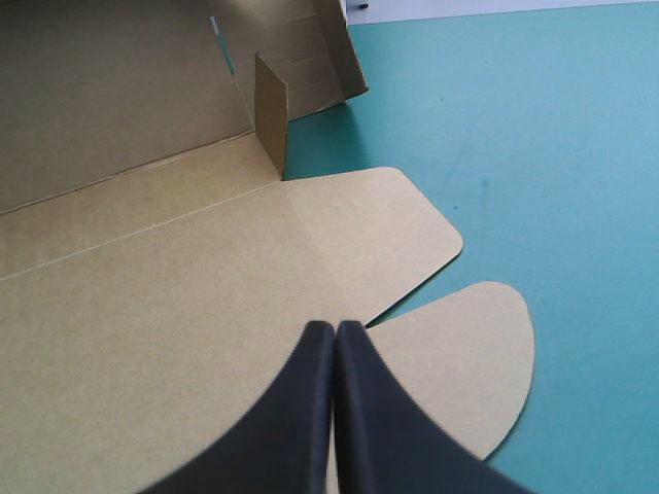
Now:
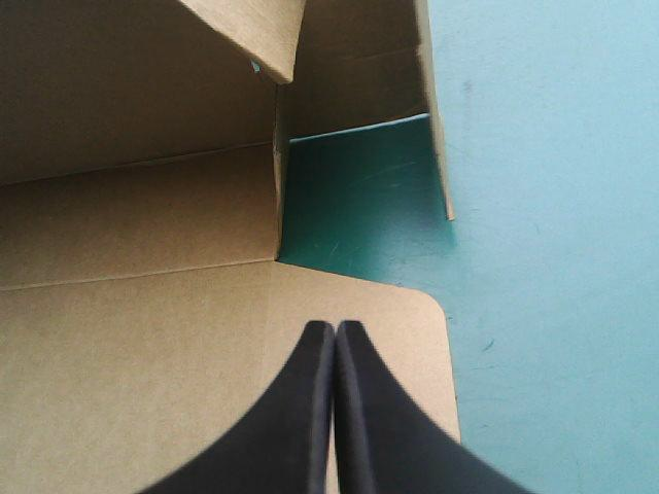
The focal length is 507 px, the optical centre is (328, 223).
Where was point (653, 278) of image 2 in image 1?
[642, 350]
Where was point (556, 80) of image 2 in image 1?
[559, 187]
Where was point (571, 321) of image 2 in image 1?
[571, 379]
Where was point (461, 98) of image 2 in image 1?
[478, 191]
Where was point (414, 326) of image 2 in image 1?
[429, 371]
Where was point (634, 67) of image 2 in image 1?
[625, 184]
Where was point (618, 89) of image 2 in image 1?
[611, 198]
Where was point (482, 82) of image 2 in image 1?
[496, 182]
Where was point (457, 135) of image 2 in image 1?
[473, 219]
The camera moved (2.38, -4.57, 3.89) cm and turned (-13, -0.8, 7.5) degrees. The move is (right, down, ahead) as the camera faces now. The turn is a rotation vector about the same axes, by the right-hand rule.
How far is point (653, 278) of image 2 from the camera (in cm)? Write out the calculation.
In image 1: (642, 350)
Lens distortion: small
Corrected for the turn = (642, 350) rotated by (13, 0.8, -7.5) degrees = (651, 192)
Shift in y = 192 − 278 = -86 px
Pixels from centre = 192 − 223 = -31 px
Depth = (focal length × move down − pixels from centre × move ahead) ÷ shift = (507 × (-4.57) − (-31) × 3.89) ÷ (-86) = (-2316.99 − (-120.59)) ÷ (-86) = -2196.4 ÷ (-86) = 25.5 cm
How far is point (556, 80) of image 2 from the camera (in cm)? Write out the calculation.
In image 1: (559, 187)
Lens distortion: small
Corrected for the turn = (559, 187) rotated by (13, 0.8, -7.5) degrees = (565, 34)
Shift in y = 34 − 80 = -46 px
Pixels from centre = 34 − 223 = -189 px
Depth = (focal length × move down − pixels from centre × move ahead) ÷ shift = (507 × (-4.57) − (-189) × 3.89) ÷ (-46) = (-2316.99 − (-735.21)) ÷ (-46) = -1581.78 ÷ (-46) = 34.4 cm
